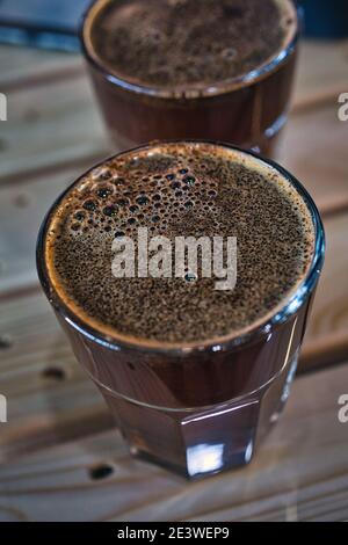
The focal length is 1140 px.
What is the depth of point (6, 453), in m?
0.41
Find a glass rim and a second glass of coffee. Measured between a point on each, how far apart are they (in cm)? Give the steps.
Glass rim: pixel (205, 343), depth ~ 33.0 cm
Second glass of coffee: pixel (186, 295), depth ~ 34.6 cm
Difference across the image ~ 1.5 cm
Depth difference = 34.6 - 33.0 = 1.6 cm
Straight-line distance = sqrt(difference across the image**2 + depth difference**2) = sqrt(1.5**2 + 1.6**2) = 2.2 cm
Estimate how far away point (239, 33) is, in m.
0.45
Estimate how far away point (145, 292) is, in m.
0.35
